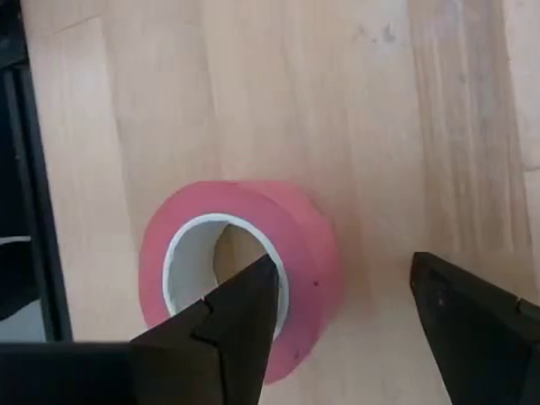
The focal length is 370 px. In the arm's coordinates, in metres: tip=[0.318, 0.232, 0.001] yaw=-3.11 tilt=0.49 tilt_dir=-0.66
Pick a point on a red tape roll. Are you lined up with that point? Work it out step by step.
Red tape roll: at (307, 257)
Spot straight below the gripper: (345, 267)
Error right in the picture ≈ -0.007 m
Error up in the picture ≈ 0.005 m
Picture right, in the arm's axes = (cos(yaw), sin(yaw)) = (cos(-3.11), sin(-3.11)) = (-1.000, -0.032)
Picture up, in the arm's axes = (-sin(yaw), cos(yaw)) = (0.032, -1.000)
Move = error right × picture right + error up × picture up = -0.007 × (-1.000, -0.032) + 0.005 × (0.032, -1.000) = (0.007, -0.005) m
New position = tip + move = (0.318, 0.232) + (0.007, -0.005) = (0.325, 0.227) m
Distance to move = √(0.007² + (-0.005)²) = 0.009 m
Lined up (within 0.02 m)? 0.009 < 0.02, so yes
